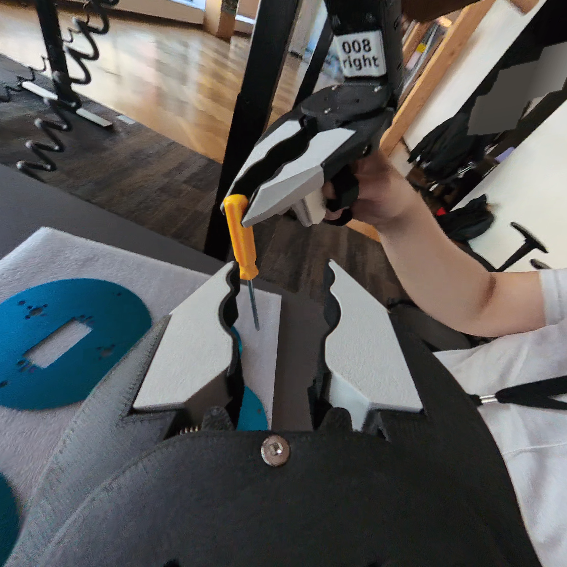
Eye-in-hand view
Q1. What distance is point (186, 40) from the camera at (meters)?
A1. 4.12

Q2. Which object, point (557, 196) or point (310, 172), has more distance to the camera?
A2. point (557, 196)

Q3. If you measured from the camera, would point (344, 252) or point (448, 79) be closer?
A3. point (344, 252)

